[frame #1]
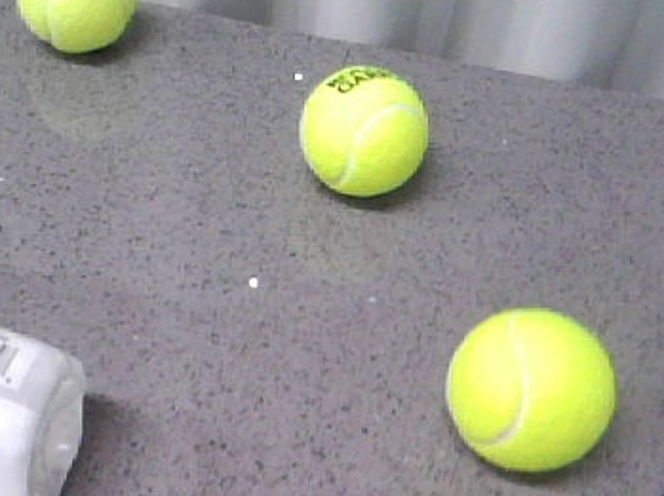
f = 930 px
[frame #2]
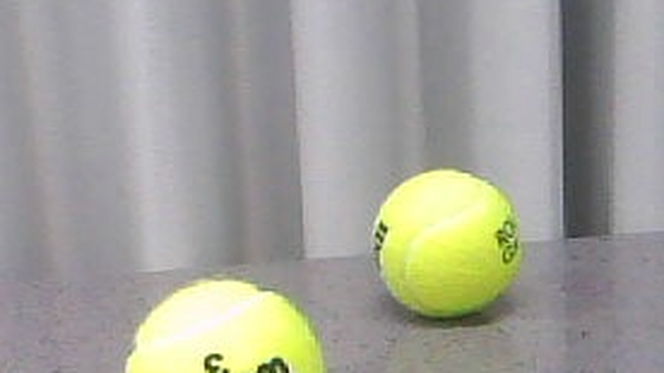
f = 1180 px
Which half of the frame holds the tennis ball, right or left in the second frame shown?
right
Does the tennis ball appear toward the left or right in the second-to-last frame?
right
